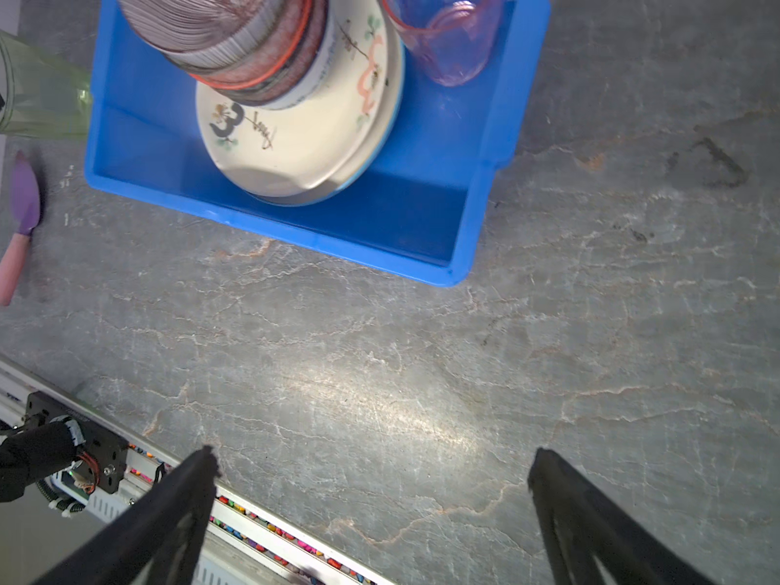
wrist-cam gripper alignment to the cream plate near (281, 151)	Left 3.3 inches and up 2.0 inches
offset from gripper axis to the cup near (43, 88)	Left 12.3 inches and up 4.0 inches
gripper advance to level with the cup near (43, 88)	11.9 inches
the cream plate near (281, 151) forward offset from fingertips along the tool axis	10.6 inches
